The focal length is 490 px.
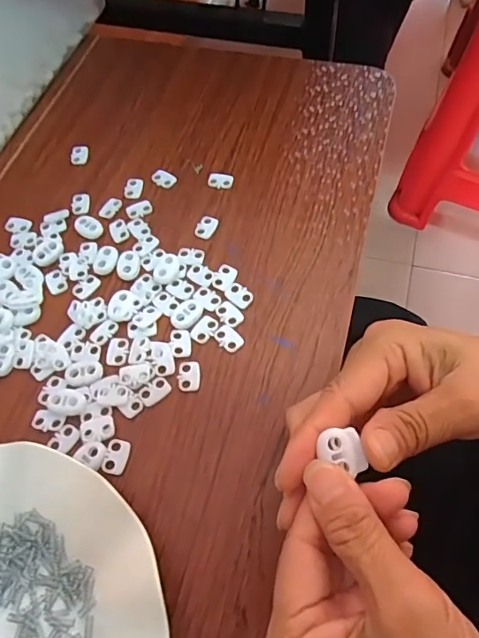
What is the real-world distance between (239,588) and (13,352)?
19.3 centimetres

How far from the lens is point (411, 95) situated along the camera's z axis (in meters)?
1.361

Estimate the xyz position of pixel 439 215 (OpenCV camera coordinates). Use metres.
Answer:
(0.407, -0.211, 1.002)

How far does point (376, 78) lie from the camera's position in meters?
0.426

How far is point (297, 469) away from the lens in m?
0.202

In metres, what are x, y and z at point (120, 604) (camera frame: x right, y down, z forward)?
(-0.055, 0.132, 0.228)

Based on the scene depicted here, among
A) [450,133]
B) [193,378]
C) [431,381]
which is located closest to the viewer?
[431,381]

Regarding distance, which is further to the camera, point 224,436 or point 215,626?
point 224,436

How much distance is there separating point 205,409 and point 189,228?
136 millimetres

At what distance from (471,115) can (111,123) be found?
63.3 centimetres

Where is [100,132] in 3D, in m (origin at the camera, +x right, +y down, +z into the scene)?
(-0.116, -0.156, 0.412)

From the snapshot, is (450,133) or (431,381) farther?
(450,133)

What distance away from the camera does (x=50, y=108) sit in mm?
432

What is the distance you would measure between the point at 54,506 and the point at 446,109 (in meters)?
0.886

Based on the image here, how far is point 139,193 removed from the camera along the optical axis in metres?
0.375

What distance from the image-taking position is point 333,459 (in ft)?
0.670

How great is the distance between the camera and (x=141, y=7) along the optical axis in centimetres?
56.3

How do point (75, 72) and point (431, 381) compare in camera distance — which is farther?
point (75, 72)

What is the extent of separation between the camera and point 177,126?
1.359ft

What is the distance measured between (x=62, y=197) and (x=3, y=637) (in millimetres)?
287

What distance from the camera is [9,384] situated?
303mm

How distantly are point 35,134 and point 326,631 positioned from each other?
16.40 inches

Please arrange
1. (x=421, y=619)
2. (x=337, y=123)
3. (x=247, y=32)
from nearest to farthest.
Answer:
1. (x=421, y=619)
2. (x=337, y=123)
3. (x=247, y=32)
